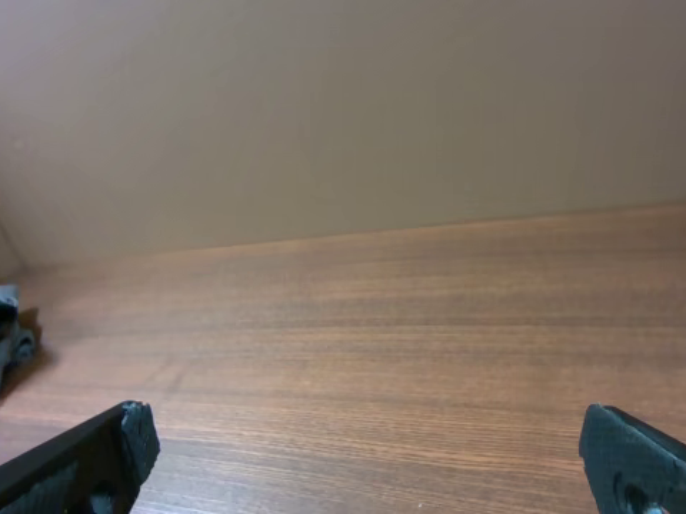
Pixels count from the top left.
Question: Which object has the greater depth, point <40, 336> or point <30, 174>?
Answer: point <30, 174>

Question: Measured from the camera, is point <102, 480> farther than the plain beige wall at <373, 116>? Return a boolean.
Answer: false

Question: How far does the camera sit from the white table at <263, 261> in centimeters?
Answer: I can't find the white table in this picture.

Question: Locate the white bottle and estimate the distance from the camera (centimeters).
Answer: I don't see a white bottle.

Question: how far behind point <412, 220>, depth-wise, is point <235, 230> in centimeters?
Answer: approximately 11.4 cm

